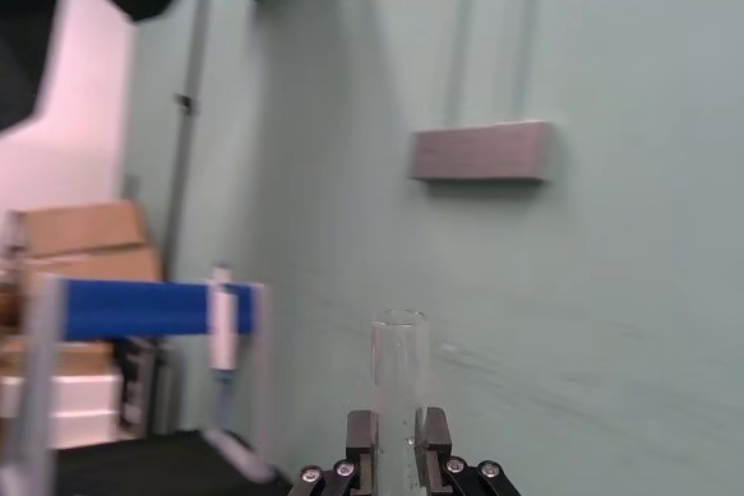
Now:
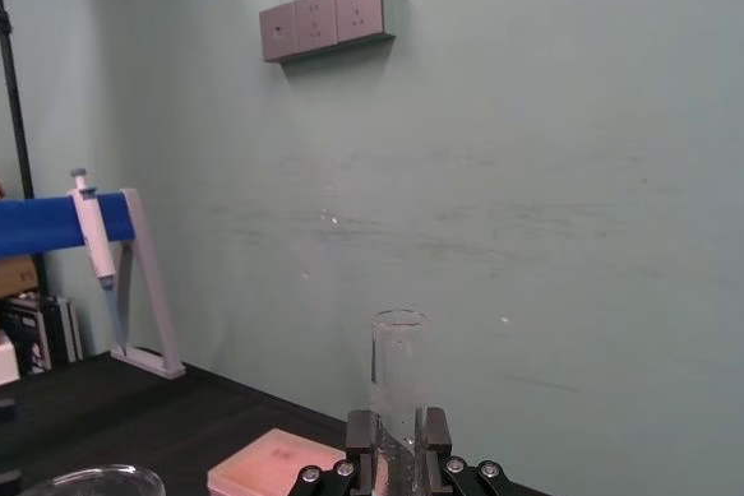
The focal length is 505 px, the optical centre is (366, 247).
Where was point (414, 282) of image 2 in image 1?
[524, 439]
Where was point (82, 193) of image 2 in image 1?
[219, 285]
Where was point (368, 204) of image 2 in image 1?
[488, 341]
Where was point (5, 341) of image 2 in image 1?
[117, 371]
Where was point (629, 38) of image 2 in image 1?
out of view
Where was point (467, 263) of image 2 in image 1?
[590, 437]
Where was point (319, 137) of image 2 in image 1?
[450, 261]
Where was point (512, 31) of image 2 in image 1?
[684, 203]
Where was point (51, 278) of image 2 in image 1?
hidden
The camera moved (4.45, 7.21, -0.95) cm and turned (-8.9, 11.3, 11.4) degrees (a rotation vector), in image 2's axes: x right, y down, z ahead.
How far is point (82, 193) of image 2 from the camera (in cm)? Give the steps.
Match in image 1: (219, 285)
Lens distortion: small
Without the rotation = (219, 285) rotated by (8.9, -11.3, -11.4) degrees = (108, 248)
Disparity in y = 248 - 193 = 55 px
Pixels from centre = 248 - 247 = 1 px
Depth = (focal length × move down - pixels from centre × move ahead) / disparity = (505 × 7.21 - 1 × (-0.95)) / 55 = (3641.05 - (-0.95)) / 55 = 3642 / 55 = 66.2 cm
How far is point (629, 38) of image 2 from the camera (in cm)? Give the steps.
Match in image 1: out of view, so can't triangulate
Depth ≈ 59.3 cm
